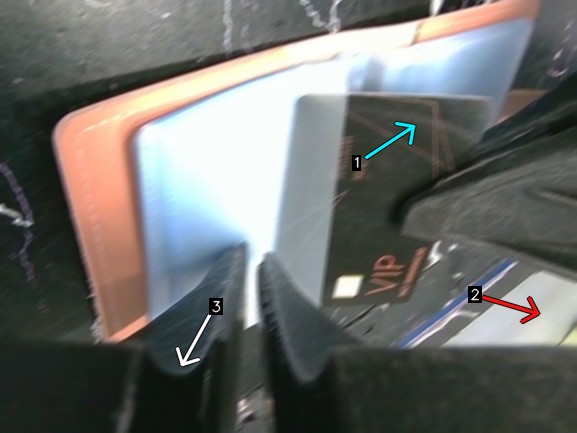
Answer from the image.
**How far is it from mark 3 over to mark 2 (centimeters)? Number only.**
56.1

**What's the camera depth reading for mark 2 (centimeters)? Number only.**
54.5

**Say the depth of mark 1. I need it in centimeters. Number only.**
13.8

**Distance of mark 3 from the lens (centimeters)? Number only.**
6.5

